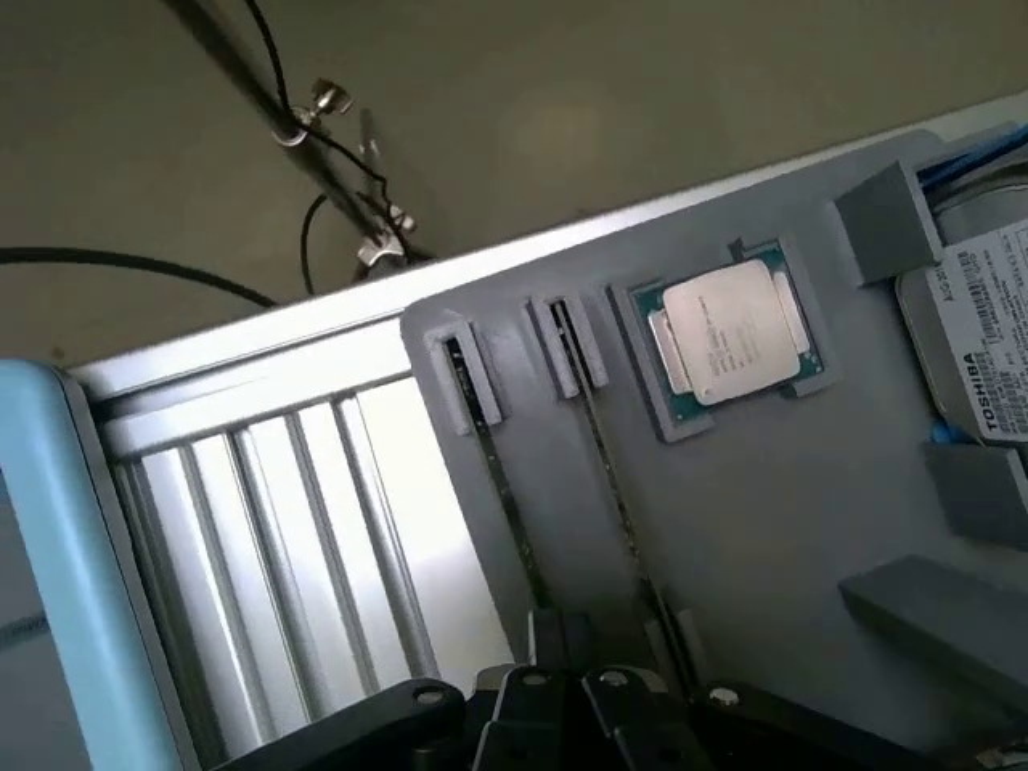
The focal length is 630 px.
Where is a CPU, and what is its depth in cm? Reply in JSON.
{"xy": [734, 333], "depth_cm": 21.0}
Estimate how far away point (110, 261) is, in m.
0.35
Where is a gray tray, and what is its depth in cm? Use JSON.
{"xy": [773, 530], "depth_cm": 22.2}
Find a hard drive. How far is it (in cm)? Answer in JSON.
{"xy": [980, 339], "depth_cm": 18.8}
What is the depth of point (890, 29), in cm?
113.2
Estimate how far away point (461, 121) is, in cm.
110.9
